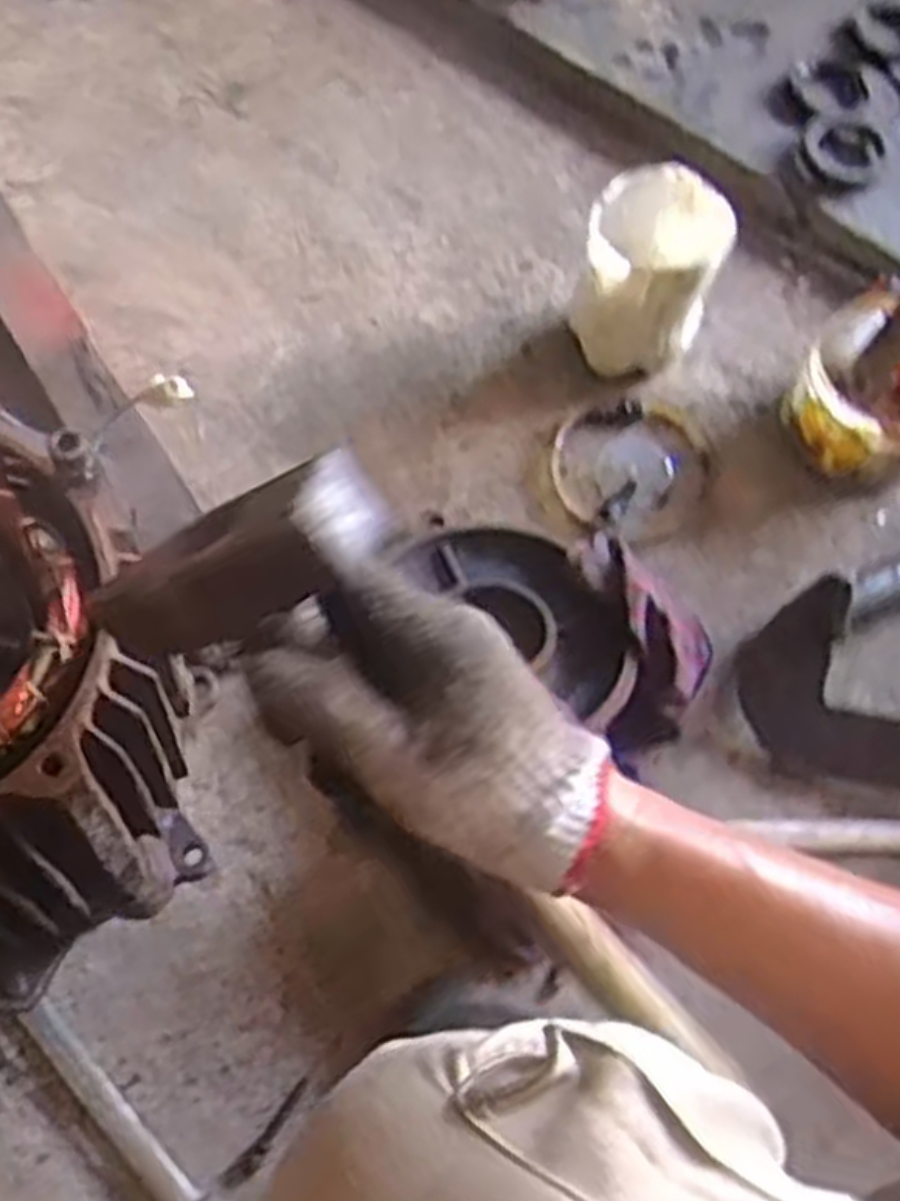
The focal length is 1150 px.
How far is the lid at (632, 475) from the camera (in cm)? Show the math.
Endpoints: (548, 473), (710, 473)
Actual size: about 11.7 cm
Apparent size = 710 - 548 = 162 px
Distance = focal length * actual size / apparent size = 1150 * 11.7 / 162 = 83.1 cm
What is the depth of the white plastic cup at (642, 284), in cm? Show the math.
Endpoints: (685, 165), (596, 375)
Actual size: about 16.5 cm
Apparent size = sqrt((685 - 596)^2 + (375 - 165)^2) = 228 px
Distance = focal length * actual size / apparent size = 1150 * 16.5 / 228 = 83.2 cm
